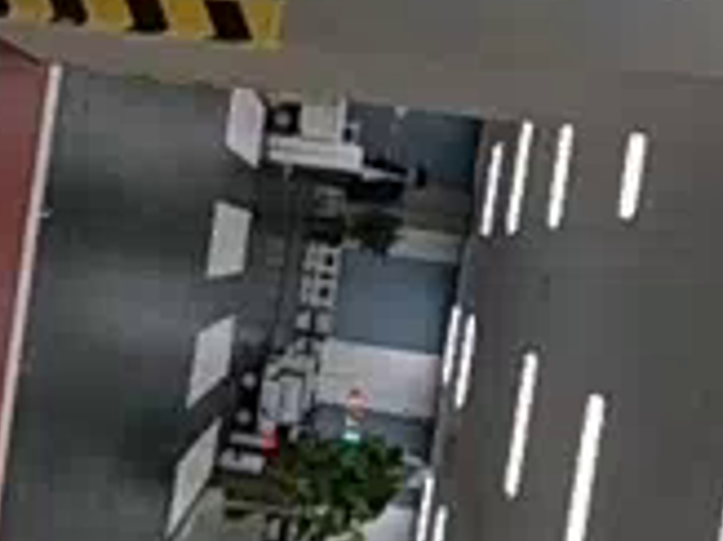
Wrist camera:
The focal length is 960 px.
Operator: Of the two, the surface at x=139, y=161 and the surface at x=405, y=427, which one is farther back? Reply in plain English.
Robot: the surface at x=405, y=427
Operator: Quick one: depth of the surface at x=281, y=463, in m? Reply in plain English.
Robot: That's 9.15 m.
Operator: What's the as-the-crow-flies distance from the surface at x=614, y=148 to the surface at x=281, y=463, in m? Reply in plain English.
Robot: Around 4.24 m.
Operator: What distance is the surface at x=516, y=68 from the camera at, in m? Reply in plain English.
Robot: 2.13 m.
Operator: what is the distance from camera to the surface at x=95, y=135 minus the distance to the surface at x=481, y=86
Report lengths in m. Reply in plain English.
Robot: By about 1.29 m.
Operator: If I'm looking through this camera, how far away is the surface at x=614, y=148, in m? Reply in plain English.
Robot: 7.04 m from the camera.
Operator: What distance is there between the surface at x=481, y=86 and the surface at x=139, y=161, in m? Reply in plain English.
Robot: It comes to 2.41 m.
